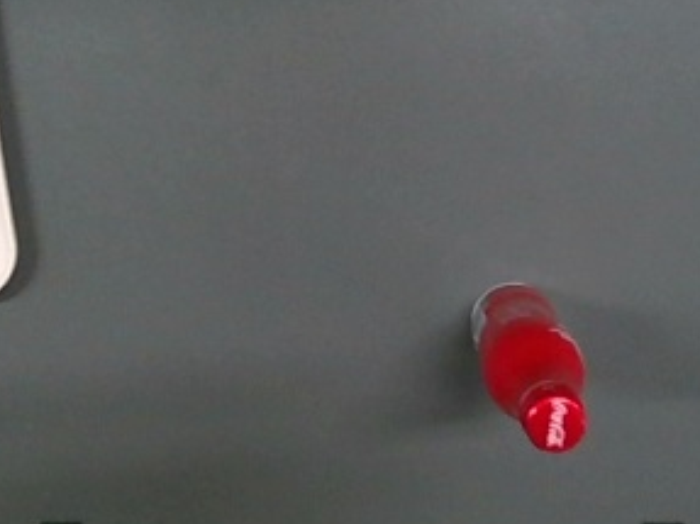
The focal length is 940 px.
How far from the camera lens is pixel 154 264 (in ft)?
1.97

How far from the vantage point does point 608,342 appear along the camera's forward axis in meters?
0.60

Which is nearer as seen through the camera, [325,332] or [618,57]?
[618,57]

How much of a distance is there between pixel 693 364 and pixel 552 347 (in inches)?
7.11

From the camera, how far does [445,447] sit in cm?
61.3

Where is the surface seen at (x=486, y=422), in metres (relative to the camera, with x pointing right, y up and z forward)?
(0.089, -0.104, 0.609)

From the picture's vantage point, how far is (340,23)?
57.0cm

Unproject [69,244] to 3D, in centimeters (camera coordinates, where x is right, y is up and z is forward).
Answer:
(-17.5, 1.1, 60.0)

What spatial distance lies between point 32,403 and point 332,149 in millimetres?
252

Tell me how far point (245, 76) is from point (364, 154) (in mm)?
87

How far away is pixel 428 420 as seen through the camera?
0.61 metres

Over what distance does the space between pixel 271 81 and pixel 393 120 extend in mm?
79

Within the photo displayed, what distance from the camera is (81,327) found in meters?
0.61

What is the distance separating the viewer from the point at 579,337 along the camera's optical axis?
59.7 centimetres

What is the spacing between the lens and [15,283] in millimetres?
606

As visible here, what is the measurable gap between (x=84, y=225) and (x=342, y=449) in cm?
21.7

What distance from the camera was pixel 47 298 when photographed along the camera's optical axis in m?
0.61

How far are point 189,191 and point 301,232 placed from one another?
0.07 m

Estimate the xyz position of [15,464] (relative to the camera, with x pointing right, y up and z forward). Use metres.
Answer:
(-0.215, -0.130, 0.626)

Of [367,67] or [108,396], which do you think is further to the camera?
[108,396]

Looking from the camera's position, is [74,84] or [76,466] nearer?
[74,84]
